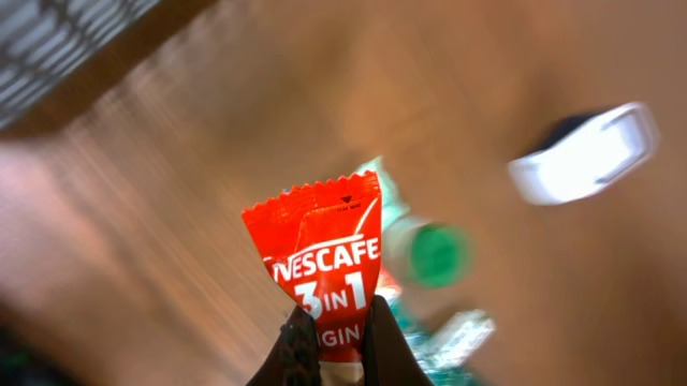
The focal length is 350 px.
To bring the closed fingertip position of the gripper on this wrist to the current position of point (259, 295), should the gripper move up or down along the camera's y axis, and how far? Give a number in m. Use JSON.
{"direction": "down", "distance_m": 0.076}

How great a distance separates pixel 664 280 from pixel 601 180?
38.3 cm

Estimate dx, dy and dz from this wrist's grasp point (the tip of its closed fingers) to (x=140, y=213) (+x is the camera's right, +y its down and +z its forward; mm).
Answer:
(-193, -15, 233)

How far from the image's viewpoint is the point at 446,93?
445 millimetres

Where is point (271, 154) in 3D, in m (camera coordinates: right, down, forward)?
(-0.078, -0.041, 0.368)

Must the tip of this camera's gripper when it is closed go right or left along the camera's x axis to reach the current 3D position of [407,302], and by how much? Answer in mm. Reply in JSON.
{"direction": "right", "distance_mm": 82}

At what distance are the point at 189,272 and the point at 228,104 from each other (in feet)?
0.570

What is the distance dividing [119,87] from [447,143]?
1.200 feet

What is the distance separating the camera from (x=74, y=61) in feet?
0.978

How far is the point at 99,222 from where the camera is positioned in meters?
0.316

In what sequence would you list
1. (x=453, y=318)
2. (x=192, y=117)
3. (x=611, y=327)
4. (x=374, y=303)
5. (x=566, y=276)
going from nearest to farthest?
(x=374, y=303), (x=192, y=117), (x=453, y=318), (x=566, y=276), (x=611, y=327)

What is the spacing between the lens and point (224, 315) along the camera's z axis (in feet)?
1.195

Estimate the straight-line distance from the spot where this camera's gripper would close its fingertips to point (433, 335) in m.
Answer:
0.422

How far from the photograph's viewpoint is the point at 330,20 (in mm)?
381

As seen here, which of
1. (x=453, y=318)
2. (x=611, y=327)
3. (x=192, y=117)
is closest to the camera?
(x=192, y=117)

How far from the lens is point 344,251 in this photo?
0.084 metres

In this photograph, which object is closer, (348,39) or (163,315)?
(163,315)

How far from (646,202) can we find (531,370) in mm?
364

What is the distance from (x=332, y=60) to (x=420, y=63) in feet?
0.378

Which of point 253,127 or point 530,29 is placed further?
point 530,29

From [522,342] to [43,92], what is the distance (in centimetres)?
65.9

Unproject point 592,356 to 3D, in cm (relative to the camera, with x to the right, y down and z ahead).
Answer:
(43.2, 28.5, 60.1)

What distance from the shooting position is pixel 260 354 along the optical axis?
1.251ft

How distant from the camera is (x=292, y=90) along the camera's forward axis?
37.2cm

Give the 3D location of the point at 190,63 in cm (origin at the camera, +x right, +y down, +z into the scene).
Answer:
(-14.8, -12.5, 33.3)

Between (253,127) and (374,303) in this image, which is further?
(253,127)

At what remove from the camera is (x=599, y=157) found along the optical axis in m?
0.454
